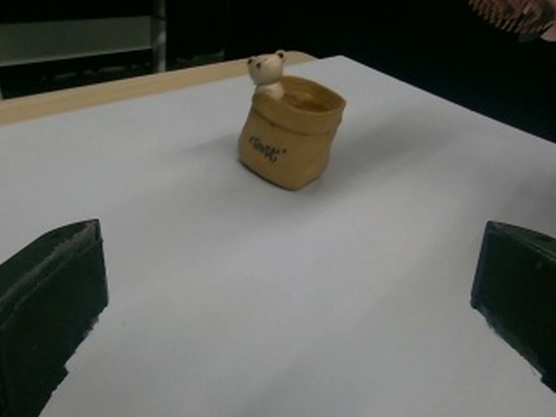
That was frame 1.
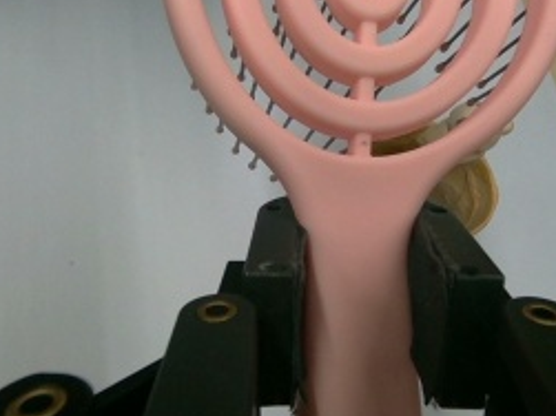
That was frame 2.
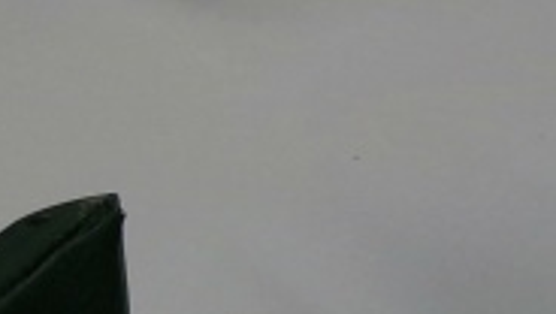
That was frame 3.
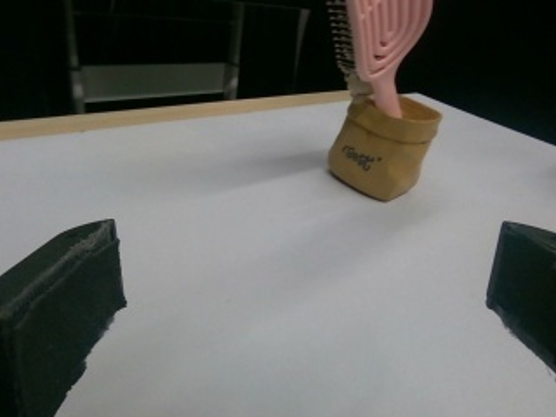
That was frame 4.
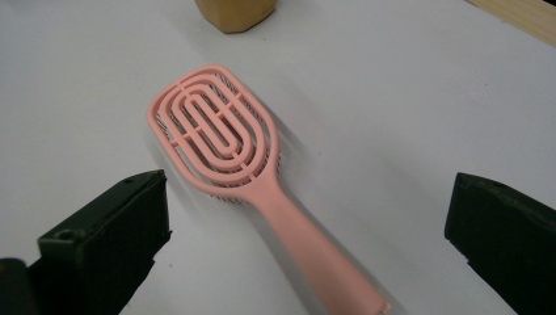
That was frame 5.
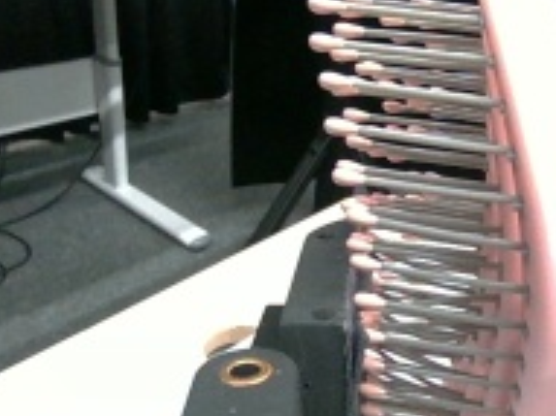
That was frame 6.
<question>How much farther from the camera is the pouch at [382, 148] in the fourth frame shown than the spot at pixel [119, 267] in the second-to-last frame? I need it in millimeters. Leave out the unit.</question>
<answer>249</answer>
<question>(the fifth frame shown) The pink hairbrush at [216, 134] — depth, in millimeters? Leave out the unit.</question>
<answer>205</answer>
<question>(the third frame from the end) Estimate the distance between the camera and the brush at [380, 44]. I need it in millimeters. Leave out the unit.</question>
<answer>270</answer>
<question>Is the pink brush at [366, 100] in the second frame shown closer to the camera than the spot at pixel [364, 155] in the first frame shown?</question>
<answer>Yes.</answer>
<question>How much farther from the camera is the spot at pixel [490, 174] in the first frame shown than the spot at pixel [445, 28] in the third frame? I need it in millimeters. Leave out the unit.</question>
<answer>193</answer>
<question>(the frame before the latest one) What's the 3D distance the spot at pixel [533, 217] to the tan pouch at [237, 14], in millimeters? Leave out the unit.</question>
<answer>278</answer>
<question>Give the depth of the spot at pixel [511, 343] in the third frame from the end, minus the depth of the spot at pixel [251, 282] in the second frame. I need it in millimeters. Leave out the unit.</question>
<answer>153</answer>
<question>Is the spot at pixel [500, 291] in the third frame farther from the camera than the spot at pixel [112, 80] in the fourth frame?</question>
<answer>No.</answer>
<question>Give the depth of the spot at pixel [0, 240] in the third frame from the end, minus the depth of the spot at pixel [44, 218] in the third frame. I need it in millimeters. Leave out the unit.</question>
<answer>142</answer>
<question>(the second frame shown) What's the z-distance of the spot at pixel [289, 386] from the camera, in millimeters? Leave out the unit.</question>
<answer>74</answer>
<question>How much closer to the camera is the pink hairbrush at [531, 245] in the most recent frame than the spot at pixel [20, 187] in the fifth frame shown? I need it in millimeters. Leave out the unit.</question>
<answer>157</answer>
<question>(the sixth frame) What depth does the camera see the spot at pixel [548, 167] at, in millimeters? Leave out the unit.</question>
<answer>70</answer>
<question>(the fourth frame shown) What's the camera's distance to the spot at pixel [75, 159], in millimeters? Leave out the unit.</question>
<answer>317</answer>
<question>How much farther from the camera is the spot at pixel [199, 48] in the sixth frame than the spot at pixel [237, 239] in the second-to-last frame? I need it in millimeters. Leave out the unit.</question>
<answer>2143</answer>
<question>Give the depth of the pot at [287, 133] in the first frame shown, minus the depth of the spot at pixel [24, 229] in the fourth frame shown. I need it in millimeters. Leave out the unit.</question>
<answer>71</answer>
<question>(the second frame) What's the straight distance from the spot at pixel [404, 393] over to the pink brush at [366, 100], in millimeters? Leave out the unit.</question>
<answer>51</answer>
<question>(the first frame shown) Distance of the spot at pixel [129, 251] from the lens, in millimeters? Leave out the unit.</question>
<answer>253</answer>
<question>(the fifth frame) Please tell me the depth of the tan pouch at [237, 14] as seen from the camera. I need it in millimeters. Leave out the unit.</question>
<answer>275</answer>
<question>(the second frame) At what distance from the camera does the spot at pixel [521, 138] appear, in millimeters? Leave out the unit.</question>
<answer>356</answer>
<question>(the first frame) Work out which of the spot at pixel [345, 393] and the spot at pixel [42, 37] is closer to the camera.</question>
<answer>spot at pixel [345, 393]</answer>
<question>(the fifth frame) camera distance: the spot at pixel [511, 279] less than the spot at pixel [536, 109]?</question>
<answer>Yes.</answer>
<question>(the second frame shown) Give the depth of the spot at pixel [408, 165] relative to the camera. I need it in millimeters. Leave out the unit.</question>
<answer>83</answer>
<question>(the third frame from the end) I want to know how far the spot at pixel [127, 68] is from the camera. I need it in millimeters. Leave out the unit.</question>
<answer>1606</answer>
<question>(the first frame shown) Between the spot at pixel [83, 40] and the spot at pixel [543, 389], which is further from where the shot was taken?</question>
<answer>spot at pixel [83, 40]</answer>
